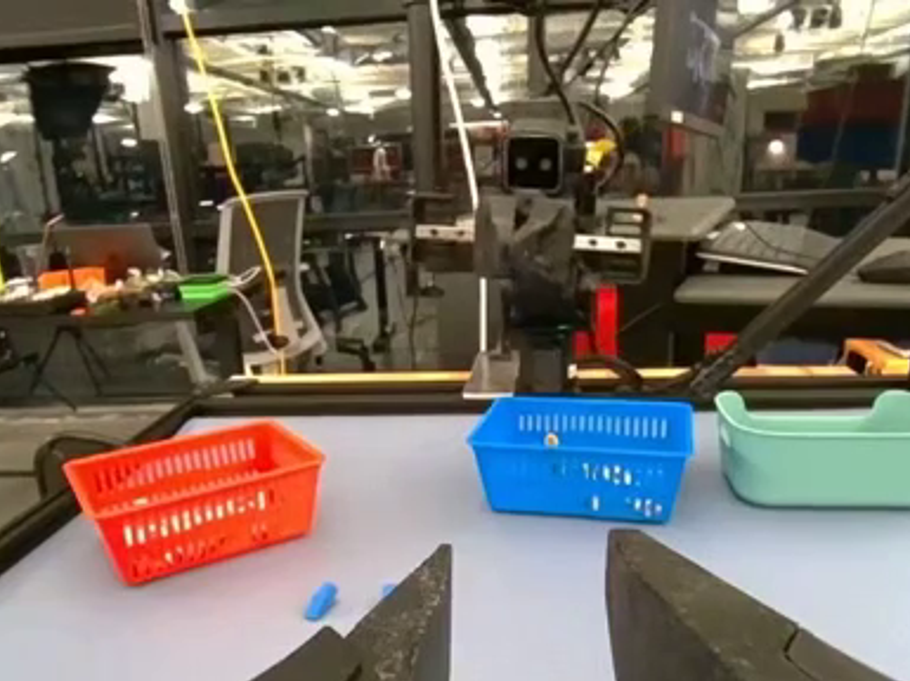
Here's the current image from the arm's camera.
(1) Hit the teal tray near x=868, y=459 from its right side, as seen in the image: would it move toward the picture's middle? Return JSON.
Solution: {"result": "yes"}
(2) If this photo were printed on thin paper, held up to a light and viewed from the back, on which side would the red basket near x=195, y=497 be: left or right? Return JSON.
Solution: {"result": "right"}
